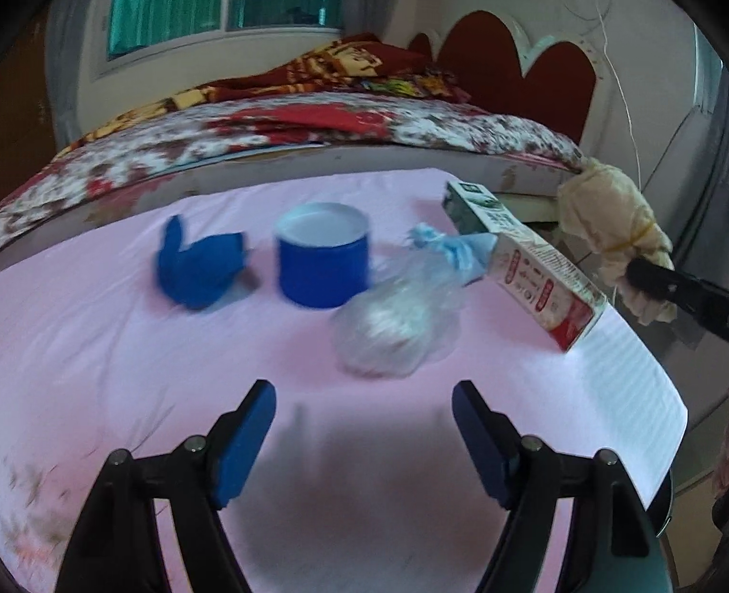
Of pixel (463, 312) and pixel (560, 199), the one with the larger depth is pixel (463, 312).
In this image, the depth of pixel (578, 197) is roughly fourteen centimetres.
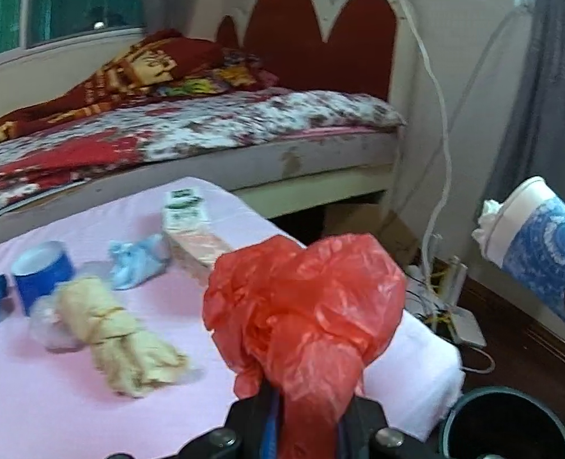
Of pixel (148, 37) and pixel (15, 267), the one with the larger depth is pixel (148, 37).
In this image, the depth of pixel (275, 17) is roughly one hundred forty-one centimetres.
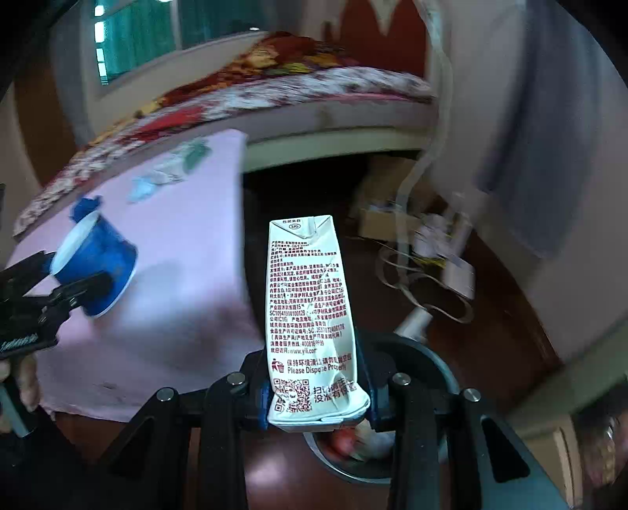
Of pixel (480, 198) and pixel (510, 335), the one with the larger depth is pixel (480, 198).
In this image, the depth of pixel (199, 88) is roughly one hundred eight centimetres.
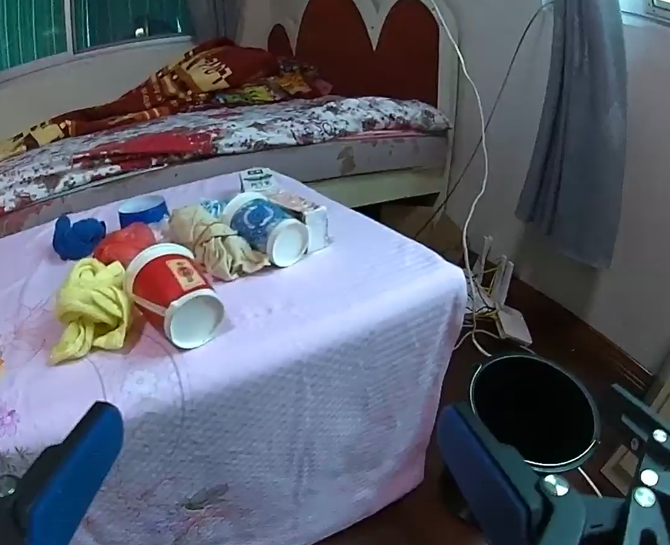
Of pixel (246, 155) and pixel (228, 241), the one with the larger depth is pixel (246, 155).
In this image, the depth of pixel (80, 272) is roughly thirty centimetres.
